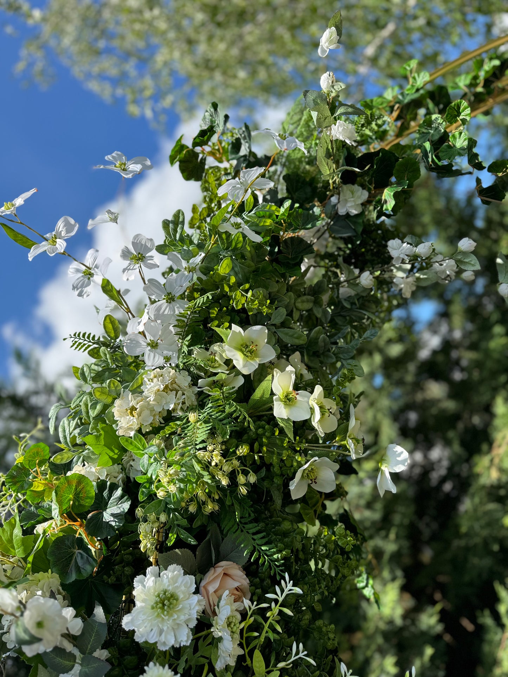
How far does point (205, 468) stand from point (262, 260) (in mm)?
266

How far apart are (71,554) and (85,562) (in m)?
0.02

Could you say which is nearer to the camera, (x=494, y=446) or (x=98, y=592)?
(x=98, y=592)

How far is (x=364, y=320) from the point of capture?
742mm

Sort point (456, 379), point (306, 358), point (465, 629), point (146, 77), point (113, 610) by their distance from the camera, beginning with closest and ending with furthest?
point (113, 610) → point (306, 358) → point (465, 629) → point (456, 379) → point (146, 77)

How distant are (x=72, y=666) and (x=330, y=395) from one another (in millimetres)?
362

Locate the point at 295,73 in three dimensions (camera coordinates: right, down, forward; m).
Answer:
(0.31, -1.97, 3.58)

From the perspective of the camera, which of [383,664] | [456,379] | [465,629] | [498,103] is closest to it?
[498,103]

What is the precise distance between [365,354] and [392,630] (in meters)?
1.04

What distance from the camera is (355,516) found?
1.93 meters

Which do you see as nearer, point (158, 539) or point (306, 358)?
point (158, 539)

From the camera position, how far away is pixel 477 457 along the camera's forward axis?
2025mm

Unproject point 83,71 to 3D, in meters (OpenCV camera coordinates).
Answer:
(-1.40, -2.20, 3.95)

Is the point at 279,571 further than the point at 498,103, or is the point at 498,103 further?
the point at 498,103

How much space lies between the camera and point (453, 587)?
1924 millimetres

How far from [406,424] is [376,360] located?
61 cm

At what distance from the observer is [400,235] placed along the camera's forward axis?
791mm

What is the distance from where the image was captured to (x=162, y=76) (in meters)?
3.76

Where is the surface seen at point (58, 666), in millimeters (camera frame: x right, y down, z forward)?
(-174, 293, 428)

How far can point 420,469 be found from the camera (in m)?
2.39

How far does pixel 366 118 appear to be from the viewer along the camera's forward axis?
29.7 inches

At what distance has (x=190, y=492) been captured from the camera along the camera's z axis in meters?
0.46

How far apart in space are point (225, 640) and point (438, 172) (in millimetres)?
618
